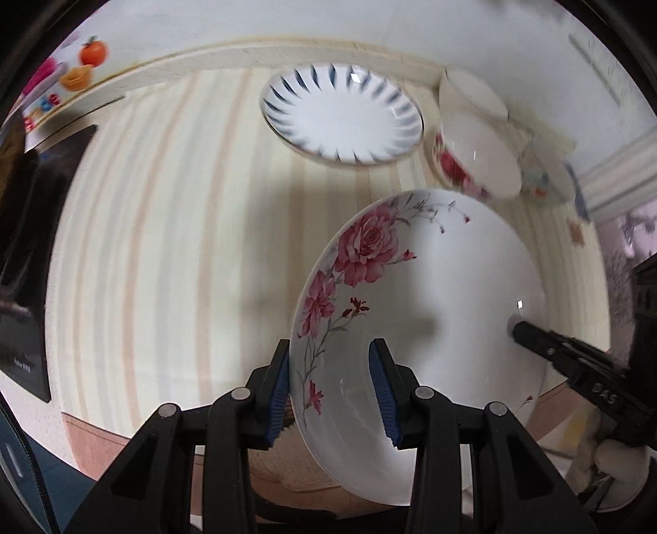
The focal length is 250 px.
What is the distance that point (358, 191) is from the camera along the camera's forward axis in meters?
0.248

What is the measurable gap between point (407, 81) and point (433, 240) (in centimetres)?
33.5

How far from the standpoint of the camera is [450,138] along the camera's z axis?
22.2cm

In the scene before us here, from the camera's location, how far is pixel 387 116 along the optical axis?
0.282 meters

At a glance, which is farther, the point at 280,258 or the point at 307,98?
the point at 307,98

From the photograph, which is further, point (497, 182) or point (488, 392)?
point (497, 182)

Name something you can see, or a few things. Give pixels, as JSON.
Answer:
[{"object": "rose plate", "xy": [415, 329]}]

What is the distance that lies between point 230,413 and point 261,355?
0.467 ft

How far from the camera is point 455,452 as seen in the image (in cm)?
4.8

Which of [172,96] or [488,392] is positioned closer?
[488,392]

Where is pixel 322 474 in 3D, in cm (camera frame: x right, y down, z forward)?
(-0.8, 18.3, 18.3)

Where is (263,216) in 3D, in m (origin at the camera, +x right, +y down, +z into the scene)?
(-0.064, -0.058, 0.227)

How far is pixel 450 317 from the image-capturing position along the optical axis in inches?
6.45

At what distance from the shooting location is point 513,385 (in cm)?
15.0

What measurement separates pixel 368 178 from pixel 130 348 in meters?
0.302

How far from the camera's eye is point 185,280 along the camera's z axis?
0.202 meters

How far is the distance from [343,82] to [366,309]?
0.324 metres

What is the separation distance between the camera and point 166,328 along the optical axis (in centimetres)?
19.0
